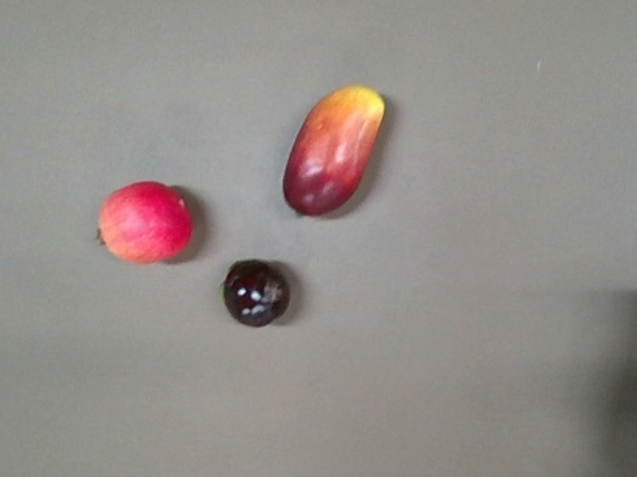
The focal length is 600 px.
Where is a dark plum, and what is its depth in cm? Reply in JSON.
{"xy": [255, 288], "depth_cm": 52.9}
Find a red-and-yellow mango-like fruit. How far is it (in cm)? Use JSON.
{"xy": [334, 145], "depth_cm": 49.8}
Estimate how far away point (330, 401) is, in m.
0.578
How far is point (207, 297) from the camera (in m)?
0.590
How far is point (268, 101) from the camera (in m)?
0.559
